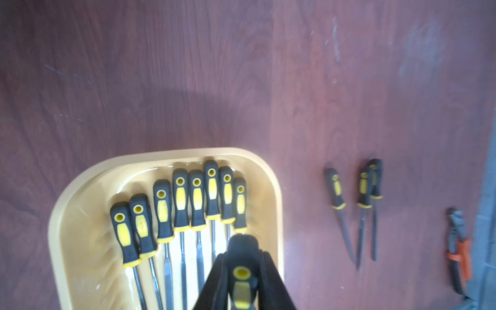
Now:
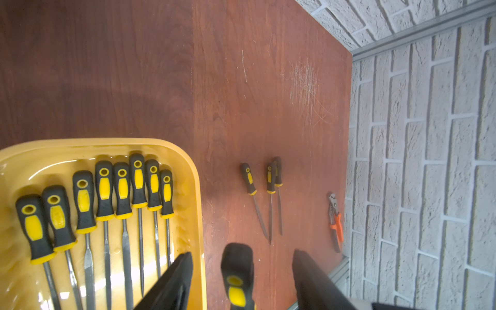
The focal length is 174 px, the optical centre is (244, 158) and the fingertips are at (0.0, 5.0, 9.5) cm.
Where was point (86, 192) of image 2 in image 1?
[164, 202]
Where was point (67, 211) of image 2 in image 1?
[149, 220]
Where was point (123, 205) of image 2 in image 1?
[198, 216]
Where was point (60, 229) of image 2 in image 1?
[144, 238]
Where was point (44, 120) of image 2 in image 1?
[131, 128]
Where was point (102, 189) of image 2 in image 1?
[178, 199]
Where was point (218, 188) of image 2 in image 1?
[296, 198]
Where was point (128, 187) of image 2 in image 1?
[202, 198]
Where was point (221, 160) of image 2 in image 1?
[301, 165]
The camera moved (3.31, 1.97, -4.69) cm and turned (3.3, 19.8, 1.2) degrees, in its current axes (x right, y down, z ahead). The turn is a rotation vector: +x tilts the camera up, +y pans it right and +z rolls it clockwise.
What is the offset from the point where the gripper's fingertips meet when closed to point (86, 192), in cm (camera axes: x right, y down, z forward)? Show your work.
In image 1: (164, 202)
Lens distortion: small
With the camera's turn undone = (164, 202) rotated by (-3.3, -19.8, -1.2) degrees = (72, 230)
Shift in y = 230 - 192 = 38 px
Pixels from centre = 230 - 158 = 72 px
Depth = (focal length * move down - pixels from centre * move ahead) / shift = (174 * 1.97 - 72 * (-4.69)) / 38 = (342.78 - (-337.68)) / 38 = 680.46 / 38 = 17.9 cm
Right of the camera ~ -16.4 cm
Down from the camera ~ 3.2 cm
Offset = (right, down, depth) - fingertips = (-16.4, 3.2, 17.9) - (0.0, 5.0, 9.5) = (-16.4, -1.8, 8.4) cm
Between the fingers? no
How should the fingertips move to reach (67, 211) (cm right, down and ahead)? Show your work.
In image 1: (149, 220)
Lens distortion: small
With the camera's turn undone = (149, 220) rotated by (-3.3, -19.8, -1.2) degrees = (45, 258)
Shift in y = 258 - 211 = 47 px
Pixels from centre = 258 - 158 = 100 px
Depth = (focal length * move down - pixels from centre * move ahead) / shift = (174 * 1.97 - 100 * (-4.69)) / 47 = (342.78 - (-469)) / 47 = 811.78 / 47 = 17.3 cm
Right of the camera ~ -17.8 cm
Down from the camera ~ 4.9 cm
Offset = (right, down, depth) - fingertips = (-17.8, 4.9, 17.3) - (0.0, 5.0, 9.5) = (-17.8, -0.1, 7.8) cm
Between the fingers? no
